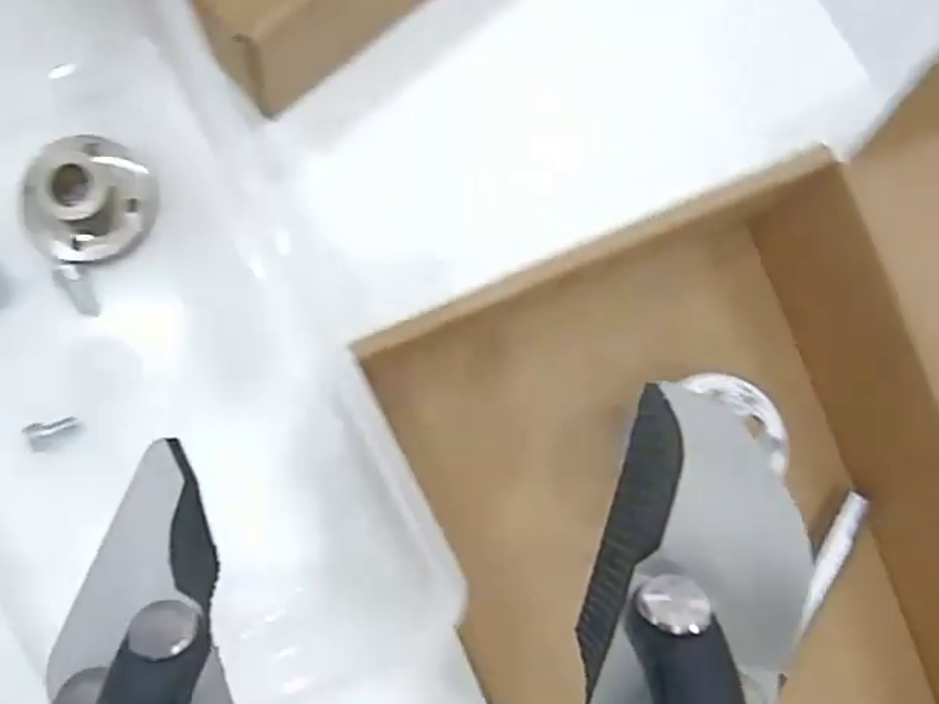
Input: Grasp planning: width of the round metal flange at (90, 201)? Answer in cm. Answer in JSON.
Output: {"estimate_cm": 5.6}
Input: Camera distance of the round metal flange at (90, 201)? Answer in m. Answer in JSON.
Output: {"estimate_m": 0.311}
